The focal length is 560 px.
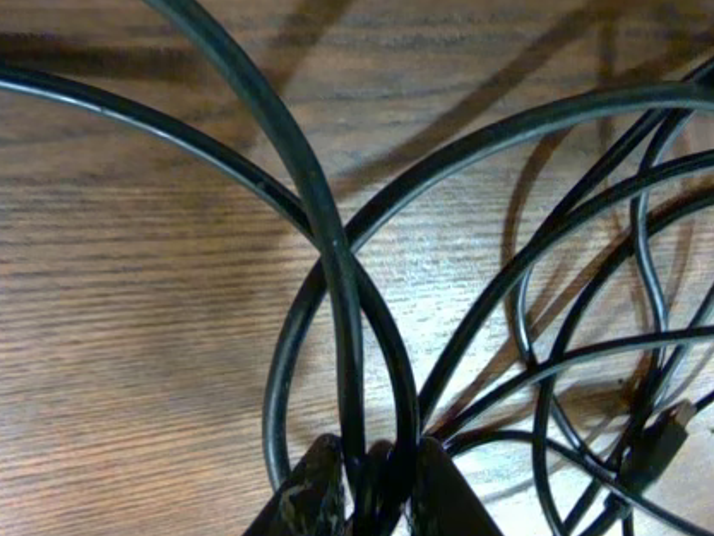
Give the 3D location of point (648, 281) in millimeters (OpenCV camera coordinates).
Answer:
(75, 4, 139)

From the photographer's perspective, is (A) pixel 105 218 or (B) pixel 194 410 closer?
(A) pixel 105 218

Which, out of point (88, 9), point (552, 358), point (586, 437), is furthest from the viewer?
point (586, 437)

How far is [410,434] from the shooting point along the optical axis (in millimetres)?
91

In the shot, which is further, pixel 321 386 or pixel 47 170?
pixel 321 386

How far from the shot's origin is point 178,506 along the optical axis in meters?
0.13

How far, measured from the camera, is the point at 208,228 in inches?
3.82

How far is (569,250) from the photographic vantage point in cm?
12.9

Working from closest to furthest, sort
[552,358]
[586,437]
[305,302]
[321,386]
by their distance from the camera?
[305,302] → [321,386] → [552,358] → [586,437]

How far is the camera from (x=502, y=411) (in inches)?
6.05

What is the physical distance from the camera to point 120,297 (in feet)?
0.32

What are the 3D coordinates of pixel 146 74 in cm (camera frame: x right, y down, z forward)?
(-3.0, -2.8, 8.2)

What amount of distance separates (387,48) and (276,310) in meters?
0.05

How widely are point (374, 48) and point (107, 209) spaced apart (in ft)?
0.16

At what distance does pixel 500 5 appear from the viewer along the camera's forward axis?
9.3 cm

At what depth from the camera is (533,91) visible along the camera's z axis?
0.10m

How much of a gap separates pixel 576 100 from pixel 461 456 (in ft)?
0.34

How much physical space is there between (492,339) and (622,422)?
7.8 cm

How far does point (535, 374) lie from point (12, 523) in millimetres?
123

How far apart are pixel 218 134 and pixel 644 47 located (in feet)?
0.28

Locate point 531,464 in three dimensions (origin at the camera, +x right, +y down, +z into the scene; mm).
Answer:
(56, 63, 174)

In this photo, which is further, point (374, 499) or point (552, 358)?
point (552, 358)

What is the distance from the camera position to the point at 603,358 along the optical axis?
15.7cm
